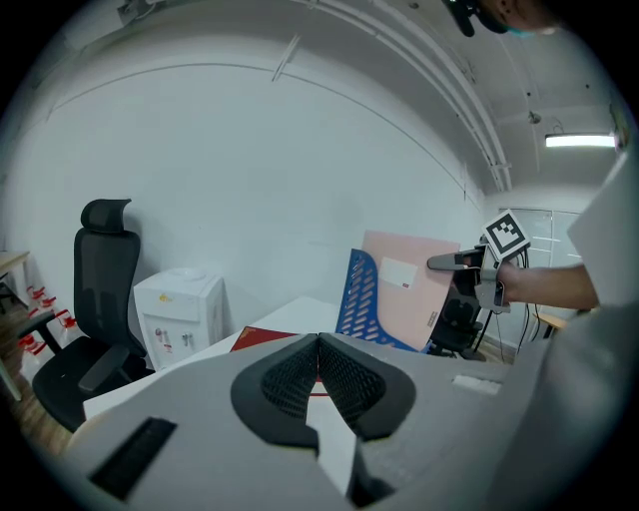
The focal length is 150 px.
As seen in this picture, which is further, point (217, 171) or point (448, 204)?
point (448, 204)

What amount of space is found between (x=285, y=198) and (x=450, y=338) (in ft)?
6.186

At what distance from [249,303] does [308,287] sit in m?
0.358

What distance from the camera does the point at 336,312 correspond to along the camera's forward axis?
2.399 feet

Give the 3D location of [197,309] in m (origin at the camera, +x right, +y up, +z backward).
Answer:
(-0.445, -0.198, -0.436)

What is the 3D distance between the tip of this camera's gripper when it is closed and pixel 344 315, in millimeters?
388

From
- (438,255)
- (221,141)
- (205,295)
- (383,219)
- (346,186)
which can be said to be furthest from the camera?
(383,219)

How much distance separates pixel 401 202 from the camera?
1.110 meters

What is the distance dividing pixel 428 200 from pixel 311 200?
121.7 cm

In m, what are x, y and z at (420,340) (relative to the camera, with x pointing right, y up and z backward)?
(0.232, -0.199, -0.283)

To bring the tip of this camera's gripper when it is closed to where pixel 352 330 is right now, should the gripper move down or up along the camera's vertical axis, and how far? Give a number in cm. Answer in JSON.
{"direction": "down", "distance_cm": 18.1}

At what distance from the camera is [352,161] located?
2.969 ft

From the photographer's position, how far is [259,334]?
38.8 cm

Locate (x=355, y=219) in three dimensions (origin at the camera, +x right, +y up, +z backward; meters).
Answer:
(0.234, 0.240, -0.968)

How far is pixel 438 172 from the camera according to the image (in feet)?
4.240

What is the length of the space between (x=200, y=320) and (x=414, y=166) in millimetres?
1821

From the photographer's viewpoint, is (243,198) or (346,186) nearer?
(243,198)

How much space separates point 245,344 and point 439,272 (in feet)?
1.596

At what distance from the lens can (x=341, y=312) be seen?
475mm

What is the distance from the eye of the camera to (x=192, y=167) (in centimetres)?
57.7

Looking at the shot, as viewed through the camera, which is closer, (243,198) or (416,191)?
(243,198)

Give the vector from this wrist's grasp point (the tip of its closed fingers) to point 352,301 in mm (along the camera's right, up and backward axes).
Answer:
(91, -90, -334)

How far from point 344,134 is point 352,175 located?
303mm

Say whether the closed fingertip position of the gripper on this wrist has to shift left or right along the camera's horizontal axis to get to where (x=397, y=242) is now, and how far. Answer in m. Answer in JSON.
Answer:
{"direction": "right", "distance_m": 0.185}

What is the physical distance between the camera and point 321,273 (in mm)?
932

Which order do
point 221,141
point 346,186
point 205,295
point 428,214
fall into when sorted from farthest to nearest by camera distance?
point 428,214, point 346,186, point 221,141, point 205,295

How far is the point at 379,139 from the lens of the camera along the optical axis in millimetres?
961
